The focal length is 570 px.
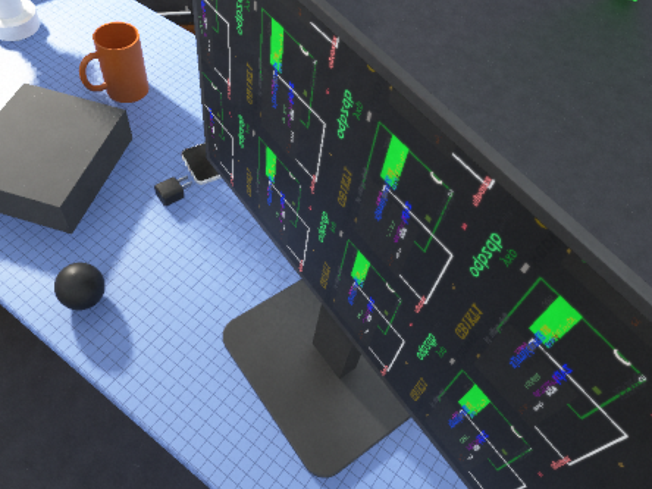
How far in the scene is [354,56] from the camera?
0.351m

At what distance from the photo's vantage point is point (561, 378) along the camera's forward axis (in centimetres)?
33.6

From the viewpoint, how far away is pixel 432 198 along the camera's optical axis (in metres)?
0.355

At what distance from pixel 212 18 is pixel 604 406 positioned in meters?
0.414

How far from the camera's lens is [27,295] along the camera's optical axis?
71.0cm

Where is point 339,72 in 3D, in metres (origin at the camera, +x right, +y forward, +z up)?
(0.009, 0.372, 0.112)

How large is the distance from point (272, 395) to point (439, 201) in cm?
39.9

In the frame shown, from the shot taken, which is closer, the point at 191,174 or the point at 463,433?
the point at 463,433

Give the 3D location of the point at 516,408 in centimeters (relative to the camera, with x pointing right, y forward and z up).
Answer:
(12.6, 38.9, -10.9)

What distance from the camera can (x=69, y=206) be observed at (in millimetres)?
738

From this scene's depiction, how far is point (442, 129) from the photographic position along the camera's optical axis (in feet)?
1.045

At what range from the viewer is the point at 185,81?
3.125 ft

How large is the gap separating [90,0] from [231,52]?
28.39 inches

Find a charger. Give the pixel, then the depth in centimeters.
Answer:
(171, 190), 79.4 centimeters

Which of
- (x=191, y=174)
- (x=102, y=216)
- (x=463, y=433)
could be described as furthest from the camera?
(x=191, y=174)

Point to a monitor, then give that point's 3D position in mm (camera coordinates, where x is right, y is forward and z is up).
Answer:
(441, 278), at (77, 388, -23)

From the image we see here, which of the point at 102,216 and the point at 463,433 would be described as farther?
the point at 102,216

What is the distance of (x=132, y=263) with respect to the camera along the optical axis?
75.3 cm

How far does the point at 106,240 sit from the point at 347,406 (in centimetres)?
38.9
